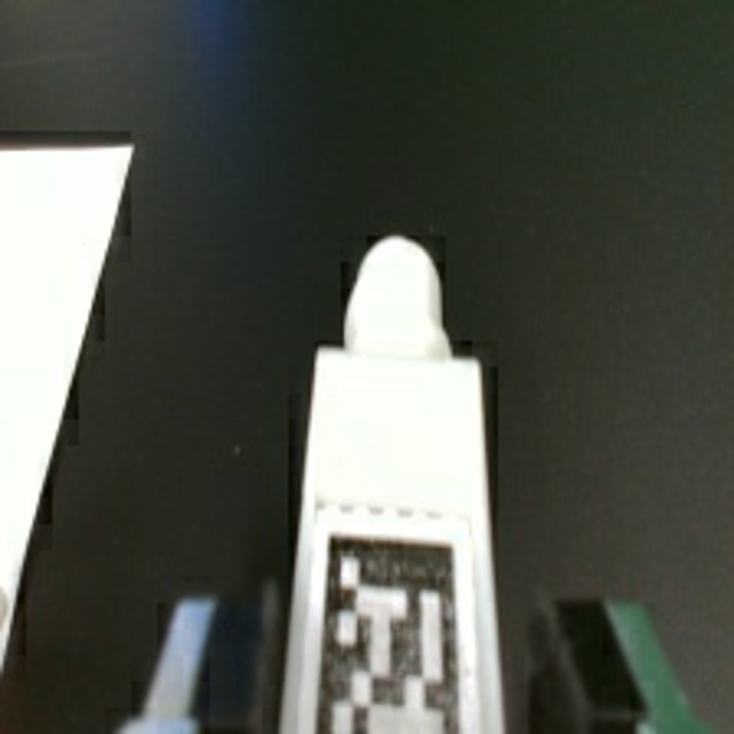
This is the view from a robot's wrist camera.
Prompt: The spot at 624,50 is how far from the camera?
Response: Depth: 200 millimeters.

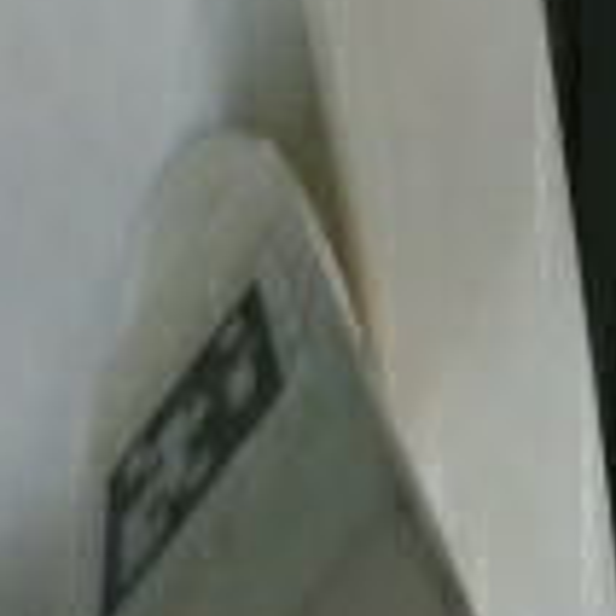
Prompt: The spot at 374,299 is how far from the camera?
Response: Depth: 122 millimeters.

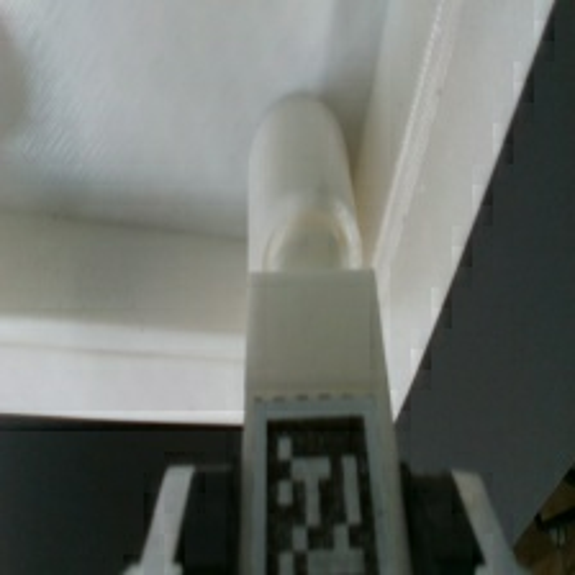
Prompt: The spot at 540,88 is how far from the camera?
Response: Depth: 132 millimeters.

